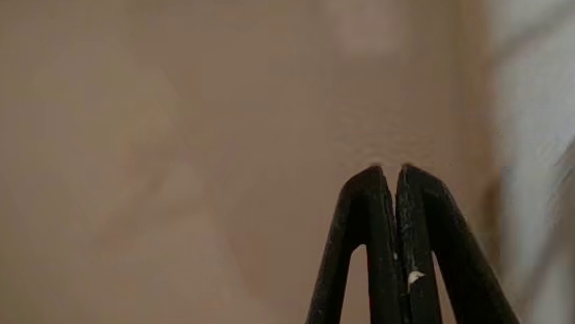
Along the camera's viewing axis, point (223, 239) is 0.284 meters out.
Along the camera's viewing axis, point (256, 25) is 0.265 meters out.
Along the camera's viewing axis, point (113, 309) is 0.313 meters out.
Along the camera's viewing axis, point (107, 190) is 0.296 meters out.
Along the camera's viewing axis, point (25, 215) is 0.314 meters out.
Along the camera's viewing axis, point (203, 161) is 0.279 meters out.
